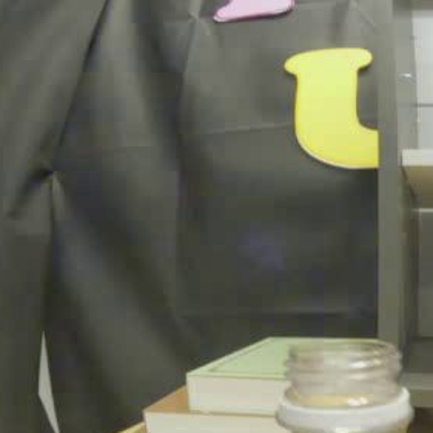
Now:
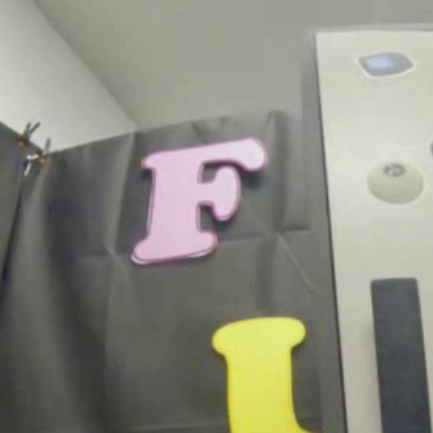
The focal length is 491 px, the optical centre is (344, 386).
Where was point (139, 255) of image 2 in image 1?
[221, 15]
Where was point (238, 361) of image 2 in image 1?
[307, 78]
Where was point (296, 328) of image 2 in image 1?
[363, 55]
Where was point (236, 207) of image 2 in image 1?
out of view
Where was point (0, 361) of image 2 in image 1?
[81, 99]
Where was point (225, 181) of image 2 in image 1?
out of view
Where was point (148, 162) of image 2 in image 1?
out of view
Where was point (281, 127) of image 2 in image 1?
out of view
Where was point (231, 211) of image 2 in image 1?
out of view
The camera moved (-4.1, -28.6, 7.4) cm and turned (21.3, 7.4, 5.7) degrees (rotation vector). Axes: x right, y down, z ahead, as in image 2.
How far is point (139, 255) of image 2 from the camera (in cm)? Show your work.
Same point in image 1: (221, 15)
Lens distortion: too large to triangulate
Estimated depth ≈ 95.3 cm
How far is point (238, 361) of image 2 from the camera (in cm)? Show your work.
Same point in image 1: (307, 78)
Lens distortion: too large to triangulate
Estimated depth ≈ 87.4 cm
